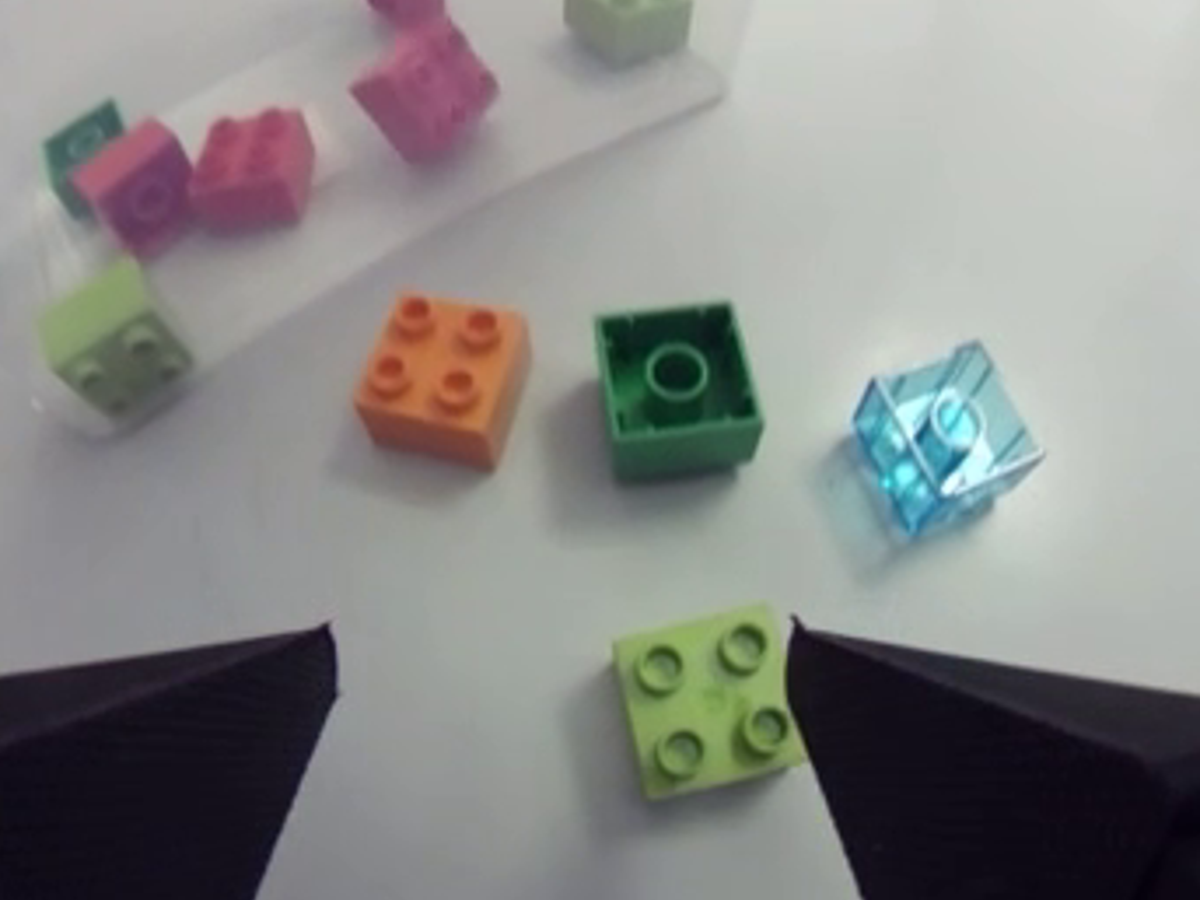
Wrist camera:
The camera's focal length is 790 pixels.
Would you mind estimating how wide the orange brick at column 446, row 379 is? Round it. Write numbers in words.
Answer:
three centimetres
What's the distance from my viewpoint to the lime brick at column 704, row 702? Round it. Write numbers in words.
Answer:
thirteen centimetres
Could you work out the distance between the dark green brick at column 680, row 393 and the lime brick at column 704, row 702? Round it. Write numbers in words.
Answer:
seven centimetres
